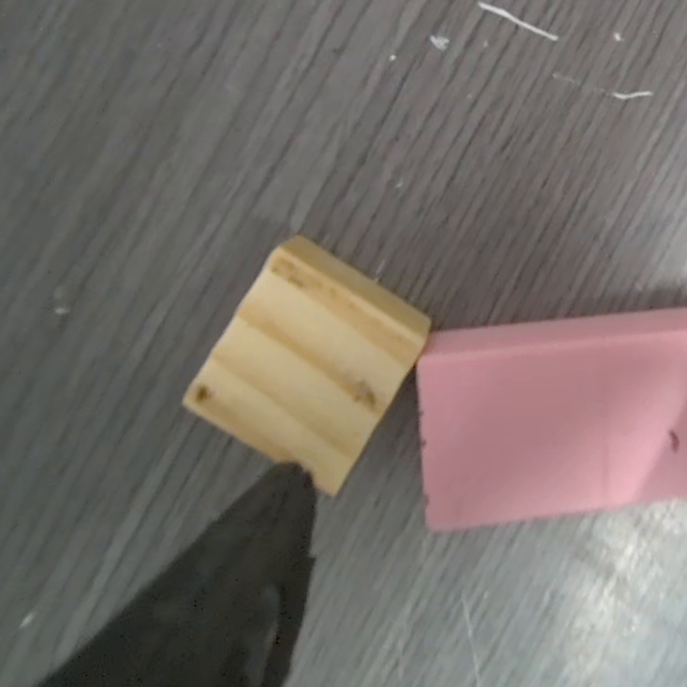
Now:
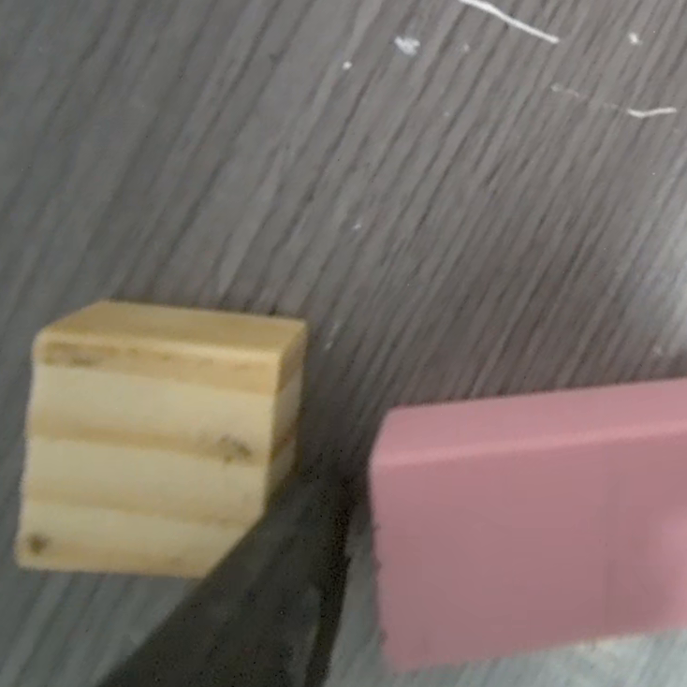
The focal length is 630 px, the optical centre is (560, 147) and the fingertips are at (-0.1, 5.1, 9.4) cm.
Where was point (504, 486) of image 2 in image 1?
[518, 379]
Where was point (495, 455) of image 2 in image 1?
[511, 354]
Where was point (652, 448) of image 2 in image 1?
[633, 351]
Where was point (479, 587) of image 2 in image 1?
[498, 460]
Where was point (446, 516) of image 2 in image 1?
[475, 403]
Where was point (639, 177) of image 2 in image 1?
[623, 147]
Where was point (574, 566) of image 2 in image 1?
[572, 445]
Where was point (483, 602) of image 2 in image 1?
[501, 473]
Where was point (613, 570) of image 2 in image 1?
[607, 450]
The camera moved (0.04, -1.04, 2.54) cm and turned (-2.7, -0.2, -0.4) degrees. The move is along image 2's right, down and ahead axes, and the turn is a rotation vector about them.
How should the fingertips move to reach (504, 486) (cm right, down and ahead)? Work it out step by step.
Match in image 1: (518, 379)
Lens distortion: small
Corrected for the turn = (518, 379) rotated by (2.7, 0.2, 0.4) degrees = (519, 346)
Shift in y = 346 - 486 = -140 px
Pixels from centre = 346 - 147 = 199 px
Depth = (focal length × move down - pixels from centre × move ahead) / shift = (630 × (-1.04) - 199 × 2.54) / (-140) = (-655.2 - 505.46) / (-140) = -1160.66 / (-140) = 8.3 cm
Right of the camera ≈ -0.7 cm
Down from the camera ≈ 4.2 cm
Offset = (right, down, depth) - fingertips = (-0.7, 4.2, 8.3) - (-0.1, 5.1, 9.4) = (-0.6, -0.9, -1.1) cm
Would the fingertips close on that exact spot? maybe
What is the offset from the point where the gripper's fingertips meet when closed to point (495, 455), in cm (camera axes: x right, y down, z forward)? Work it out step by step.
Match in image 1: (511, 354)
Lens distortion: small
Corrected for the turn = (511, 354) rotated by (2.7, 0.2, 0.4) degrees = (513, 321)
Shift in y = 321 - 455 = -134 px
Pixels from centre = 321 - 147 = 174 px
Depth = (focal length × move down - pixels from centre × move ahead) / shift = (630 × (-1.04) - 174 × 2.54) / (-134) = (-655.2 - 441.96) / (-134) = -1097.16 / (-134) = 8.2 cm
Right of the camera ≈ -0.9 cm
Down from the camera ≈ 3.8 cm
Offset = (right, down, depth) - fingertips = (-0.9, 3.8, 8.2) - (-0.1, 5.1, 9.4) = (-0.8, -1.3, -1.2) cm
Would the fingertips close on that exact spot? maybe
